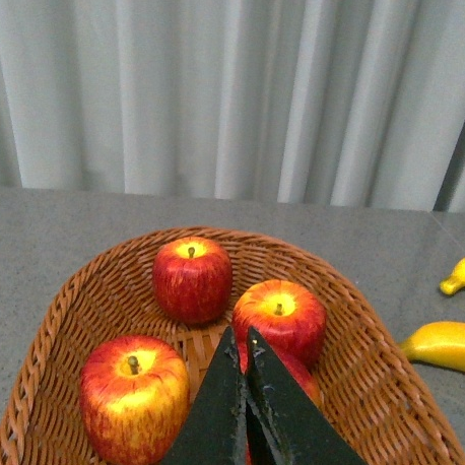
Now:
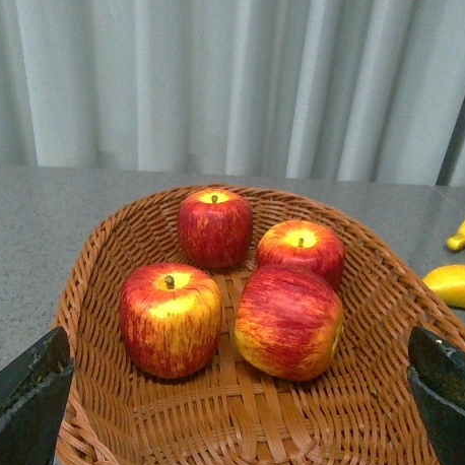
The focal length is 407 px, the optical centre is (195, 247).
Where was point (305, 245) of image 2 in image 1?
[283, 312]
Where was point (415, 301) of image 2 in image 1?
[397, 384]
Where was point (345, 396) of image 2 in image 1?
out of view
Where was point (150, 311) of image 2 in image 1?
[107, 405]
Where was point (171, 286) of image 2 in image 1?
[134, 369]
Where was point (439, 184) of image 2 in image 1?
[436, 209]
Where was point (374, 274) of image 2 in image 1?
[356, 342]
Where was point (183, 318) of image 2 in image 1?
[142, 414]
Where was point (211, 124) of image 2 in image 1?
[200, 145]
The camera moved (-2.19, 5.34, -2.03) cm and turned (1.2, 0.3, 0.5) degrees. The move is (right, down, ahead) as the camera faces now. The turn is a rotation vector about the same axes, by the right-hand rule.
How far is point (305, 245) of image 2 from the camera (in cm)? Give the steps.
Same point in image 1: (283, 312)
Lens distortion: small
With the camera's turn undone = (283, 312) rotated by (-1.2, -0.3, -0.5) degrees = (282, 320)
Shift in y = 320 - 245 = 75 px
Pixels from centre = 320 - 247 = 73 px
Depth = (focal length · move down - pixels from centre · move ahead) / shift = (407 · 5.34 - 73 · (-2.03)) / 75 = (2173.38 - (-148.19)) / 75 = 2321.57 / 75 = 31.0 cm
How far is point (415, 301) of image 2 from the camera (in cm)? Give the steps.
Same point in image 1: (397, 384)
Lens distortion: small
With the camera's turn undone = (397, 384) rotated by (-1.2, -0.3, -0.5) degrees = (397, 391)
Shift in y = 391 - 301 = 90 px
Pixels from centre = 391 - 247 = 144 px
Depth = (focal length · move down - pixels from centre · move ahead) / shift = (407 · 5.34 - 144 · (-2.03)) / 90 = (2173.38 - (-292.32)) / 90 = 2465.7 / 90 = 27.4 cm
